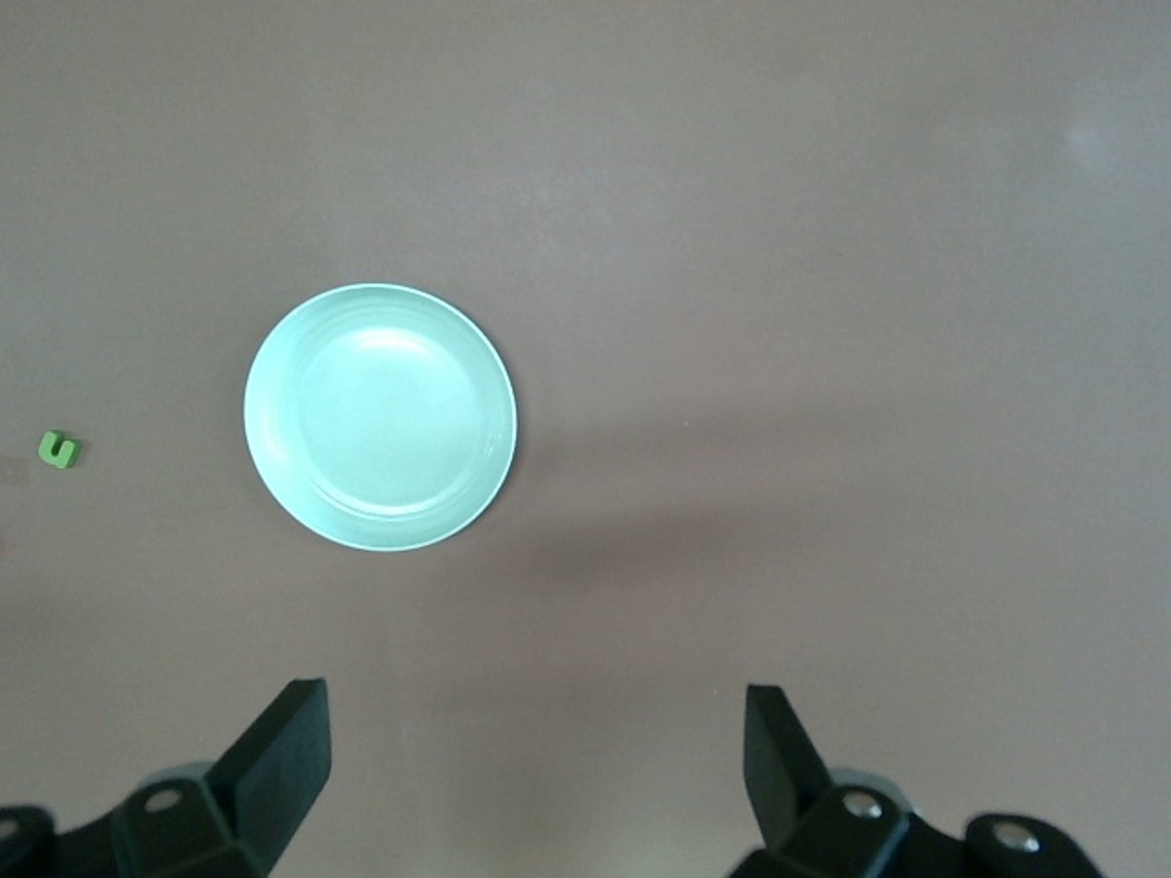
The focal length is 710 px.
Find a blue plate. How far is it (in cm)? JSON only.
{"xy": [379, 403], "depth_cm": 53.6}
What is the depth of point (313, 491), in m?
0.54
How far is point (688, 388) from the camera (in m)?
0.54
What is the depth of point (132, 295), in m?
0.52
